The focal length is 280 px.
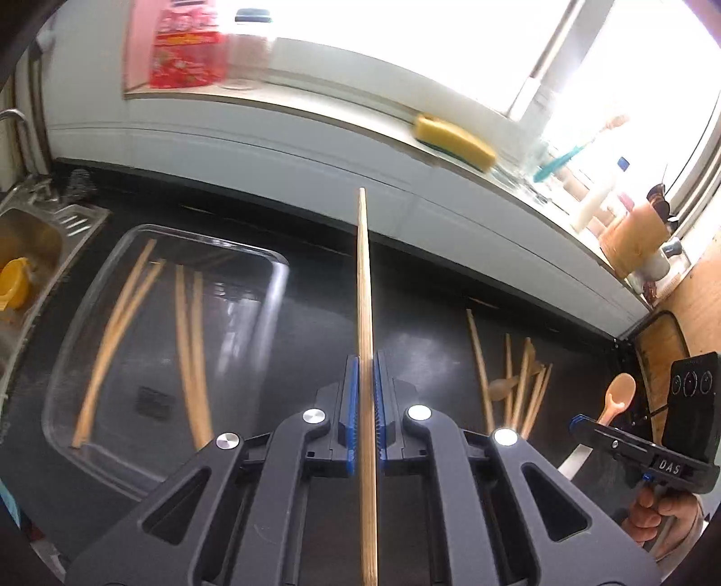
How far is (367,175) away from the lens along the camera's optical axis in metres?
0.317

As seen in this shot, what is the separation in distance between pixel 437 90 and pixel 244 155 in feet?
0.879

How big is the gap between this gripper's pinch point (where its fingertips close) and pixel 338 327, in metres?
0.190

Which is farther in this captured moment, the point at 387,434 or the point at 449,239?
the point at 449,239

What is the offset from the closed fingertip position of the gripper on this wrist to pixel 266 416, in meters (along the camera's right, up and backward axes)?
(-0.089, -0.082, -0.103)

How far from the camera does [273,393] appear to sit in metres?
0.249

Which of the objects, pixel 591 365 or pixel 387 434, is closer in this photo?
pixel 387 434

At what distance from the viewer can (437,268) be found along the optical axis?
40.3 centimetres

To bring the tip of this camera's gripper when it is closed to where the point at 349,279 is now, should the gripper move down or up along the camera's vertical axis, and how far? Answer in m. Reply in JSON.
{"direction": "up", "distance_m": 0.052}

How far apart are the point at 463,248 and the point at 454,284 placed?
0.063 meters

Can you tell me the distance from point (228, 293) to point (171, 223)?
157 millimetres

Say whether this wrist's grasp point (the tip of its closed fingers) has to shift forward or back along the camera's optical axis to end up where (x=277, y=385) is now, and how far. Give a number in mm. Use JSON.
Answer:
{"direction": "forward", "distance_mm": 125}

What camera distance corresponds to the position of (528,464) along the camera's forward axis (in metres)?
0.050

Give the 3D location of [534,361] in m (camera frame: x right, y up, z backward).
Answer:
(0.289, -0.115, -0.389)

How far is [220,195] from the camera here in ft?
1.139

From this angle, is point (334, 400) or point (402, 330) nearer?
point (334, 400)

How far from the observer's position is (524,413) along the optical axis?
327 millimetres

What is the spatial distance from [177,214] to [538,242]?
21.10 inches

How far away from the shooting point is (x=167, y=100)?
236 mm

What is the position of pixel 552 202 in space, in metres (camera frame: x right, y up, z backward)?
(0.292, 0.137, -0.334)

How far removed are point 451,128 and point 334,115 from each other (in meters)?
0.142

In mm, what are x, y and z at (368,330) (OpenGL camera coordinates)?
(4, -17, -128)

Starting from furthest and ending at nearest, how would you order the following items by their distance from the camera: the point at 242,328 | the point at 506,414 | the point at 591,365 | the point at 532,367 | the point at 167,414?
1. the point at 591,365
2. the point at 532,367
3. the point at 506,414
4. the point at 242,328
5. the point at 167,414

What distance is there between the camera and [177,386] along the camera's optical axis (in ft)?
0.701

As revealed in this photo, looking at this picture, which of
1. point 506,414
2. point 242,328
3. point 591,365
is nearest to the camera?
point 242,328

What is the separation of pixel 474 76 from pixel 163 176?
0.482 meters

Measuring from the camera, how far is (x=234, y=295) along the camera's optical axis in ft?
0.959
